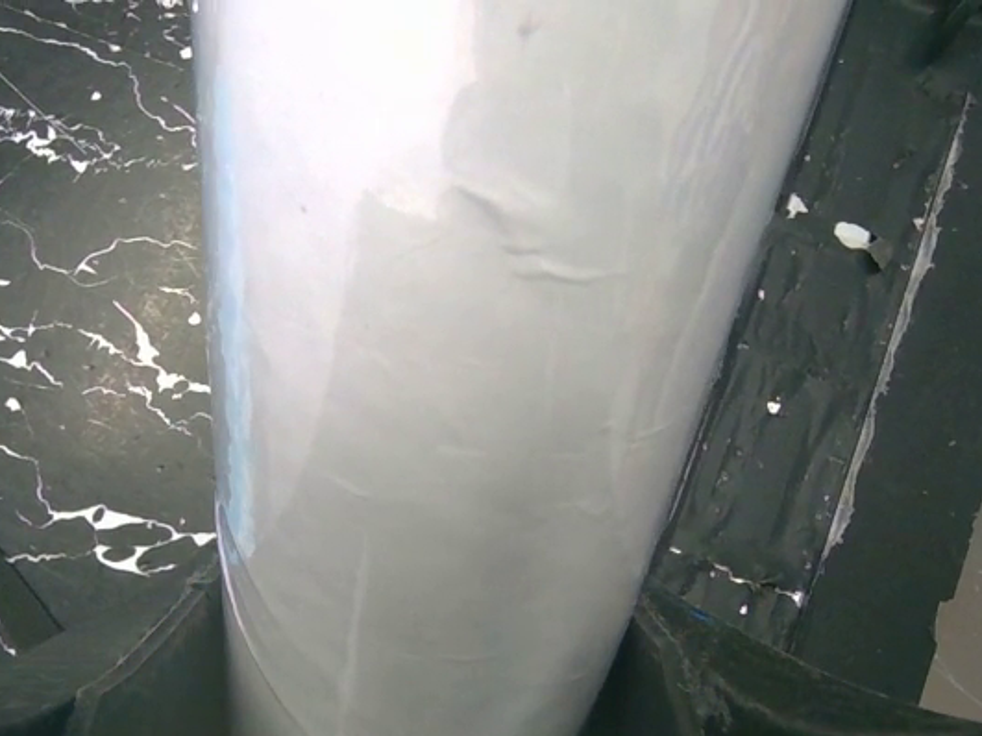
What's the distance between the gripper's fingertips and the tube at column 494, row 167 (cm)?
9.6

